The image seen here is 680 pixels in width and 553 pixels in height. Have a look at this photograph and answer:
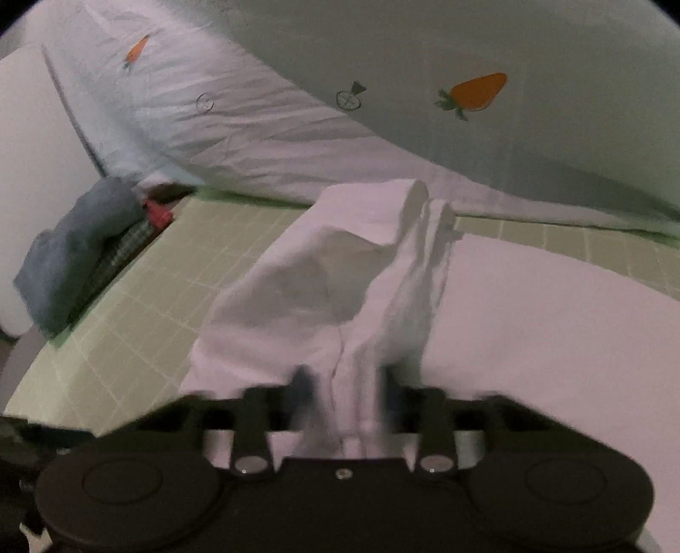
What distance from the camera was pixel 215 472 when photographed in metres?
0.05

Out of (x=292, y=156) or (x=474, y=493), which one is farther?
(x=292, y=156)

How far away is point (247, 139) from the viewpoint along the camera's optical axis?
31.4 centimetres

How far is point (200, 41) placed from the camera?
0.24 metres

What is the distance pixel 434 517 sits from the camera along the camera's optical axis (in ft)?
0.14

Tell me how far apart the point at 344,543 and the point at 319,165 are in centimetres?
32.3

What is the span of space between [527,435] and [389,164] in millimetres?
280

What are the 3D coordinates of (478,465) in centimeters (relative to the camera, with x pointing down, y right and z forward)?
(3.4, 2.6, 5.2)

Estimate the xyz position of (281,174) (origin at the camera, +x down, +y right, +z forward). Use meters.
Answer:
(-0.132, -0.071, 0.324)

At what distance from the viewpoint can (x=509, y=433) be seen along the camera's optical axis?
0.205ft

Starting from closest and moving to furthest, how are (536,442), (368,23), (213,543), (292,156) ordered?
(213,543) → (536,442) → (368,23) → (292,156)

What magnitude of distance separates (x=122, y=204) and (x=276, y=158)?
27.9cm

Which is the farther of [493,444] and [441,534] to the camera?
[493,444]

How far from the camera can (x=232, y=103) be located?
28.8 cm

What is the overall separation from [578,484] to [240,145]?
386 mm

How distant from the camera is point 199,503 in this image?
0.04 metres

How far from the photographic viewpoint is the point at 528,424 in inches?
2.79
